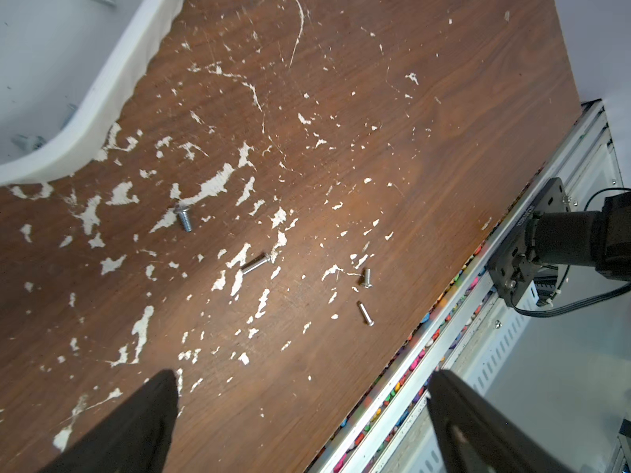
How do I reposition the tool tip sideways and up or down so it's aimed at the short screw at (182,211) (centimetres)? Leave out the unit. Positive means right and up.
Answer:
(-7.7, 2.2)
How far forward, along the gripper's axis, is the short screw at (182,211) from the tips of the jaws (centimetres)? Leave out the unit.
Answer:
9.9
